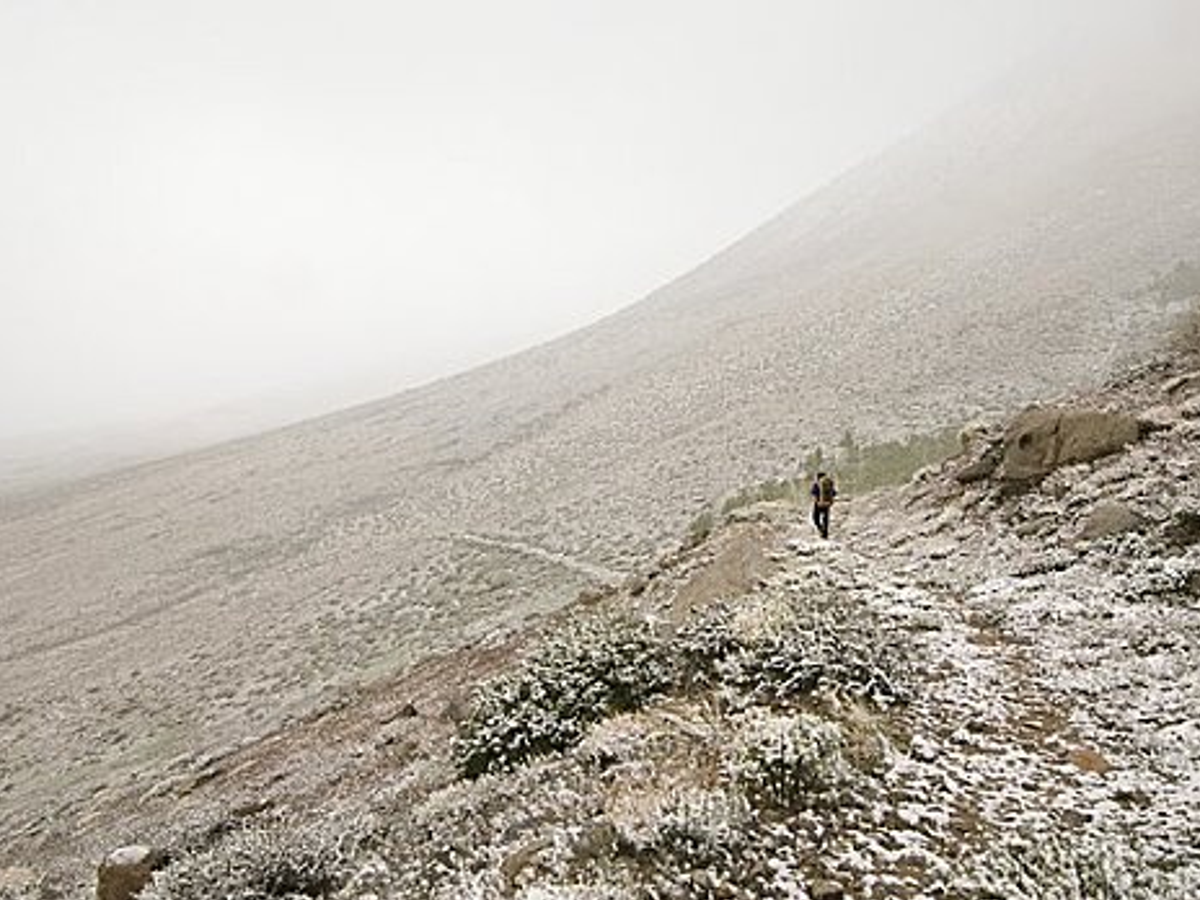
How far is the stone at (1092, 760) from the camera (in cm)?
722.3
